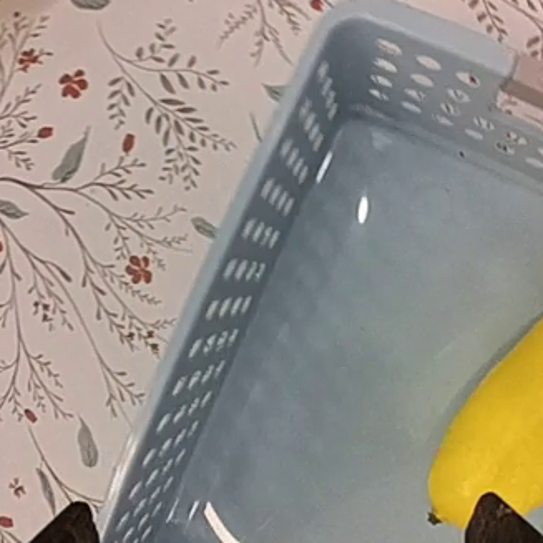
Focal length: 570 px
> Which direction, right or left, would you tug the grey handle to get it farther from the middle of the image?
Right
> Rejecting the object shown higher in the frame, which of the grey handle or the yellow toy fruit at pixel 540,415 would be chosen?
The yellow toy fruit
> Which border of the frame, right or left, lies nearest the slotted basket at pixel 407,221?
Right
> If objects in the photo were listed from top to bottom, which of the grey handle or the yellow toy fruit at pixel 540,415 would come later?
The yellow toy fruit
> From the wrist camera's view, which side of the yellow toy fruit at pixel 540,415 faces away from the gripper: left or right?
Right
